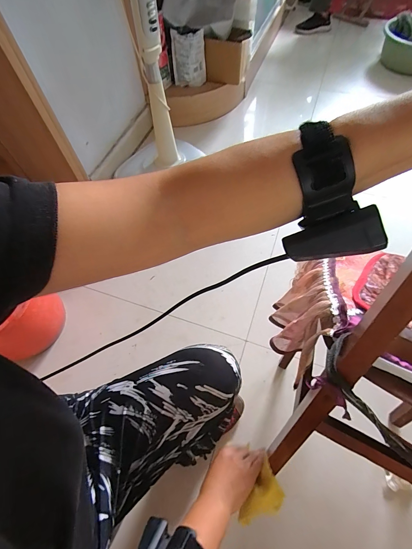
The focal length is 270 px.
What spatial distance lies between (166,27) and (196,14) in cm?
16.3

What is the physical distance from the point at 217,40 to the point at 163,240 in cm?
139.8

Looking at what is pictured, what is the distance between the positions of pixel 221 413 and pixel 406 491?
59.5cm

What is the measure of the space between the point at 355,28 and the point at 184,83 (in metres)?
1.44

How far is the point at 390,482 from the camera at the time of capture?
2.191ft

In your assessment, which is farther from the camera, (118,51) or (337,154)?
(118,51)

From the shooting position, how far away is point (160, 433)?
0.42 m

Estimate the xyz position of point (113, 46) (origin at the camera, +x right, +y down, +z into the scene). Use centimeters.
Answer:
(-36.0, -89.0, 105.6)

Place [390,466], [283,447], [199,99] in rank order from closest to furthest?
[390,466]
[283,447]
[199,99]

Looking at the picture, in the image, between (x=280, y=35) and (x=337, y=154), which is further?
(x=280, y=35)

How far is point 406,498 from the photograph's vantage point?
657 millimetres

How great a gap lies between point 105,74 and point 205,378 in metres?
1.37

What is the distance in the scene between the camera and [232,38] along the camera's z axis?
120.7cm

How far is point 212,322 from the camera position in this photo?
2.980ft

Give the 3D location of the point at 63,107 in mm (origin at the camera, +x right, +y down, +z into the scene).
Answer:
(-695, -817, 1323)

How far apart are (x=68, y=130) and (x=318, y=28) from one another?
167.1 centimetres

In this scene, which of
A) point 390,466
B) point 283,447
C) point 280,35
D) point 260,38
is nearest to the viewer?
point 390,466

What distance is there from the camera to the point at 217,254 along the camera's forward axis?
3.272 ft

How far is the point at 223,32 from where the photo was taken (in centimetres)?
117.5

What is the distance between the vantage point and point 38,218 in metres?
0.17

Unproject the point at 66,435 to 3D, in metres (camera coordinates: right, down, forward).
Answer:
(-0.128, 0.148, 0.248)

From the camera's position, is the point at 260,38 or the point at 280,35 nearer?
the point at 260,38

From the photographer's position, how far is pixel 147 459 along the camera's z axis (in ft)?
1.40
